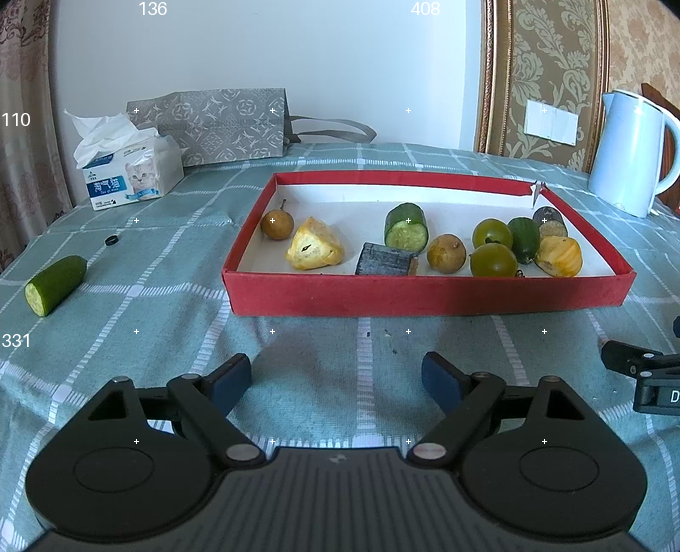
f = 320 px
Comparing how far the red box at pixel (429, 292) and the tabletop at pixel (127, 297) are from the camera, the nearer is the red box.
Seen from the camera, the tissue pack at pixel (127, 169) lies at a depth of 33.8 centimetres.
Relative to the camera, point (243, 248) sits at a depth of 21.1 centimetres.
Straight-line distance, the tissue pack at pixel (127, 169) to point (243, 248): 28.1 centimetres.
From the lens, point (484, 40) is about 48.9 centimetres away.
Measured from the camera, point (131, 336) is 17.5 centimetres away.
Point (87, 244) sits 27.6 centimetres from the camera.
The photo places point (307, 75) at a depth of 64.5 centimetres.
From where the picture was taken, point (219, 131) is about 44.7 centimetres away.
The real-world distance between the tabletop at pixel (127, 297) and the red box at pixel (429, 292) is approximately 21.8 centimetres.
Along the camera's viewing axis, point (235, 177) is 41.7 centimetres out.
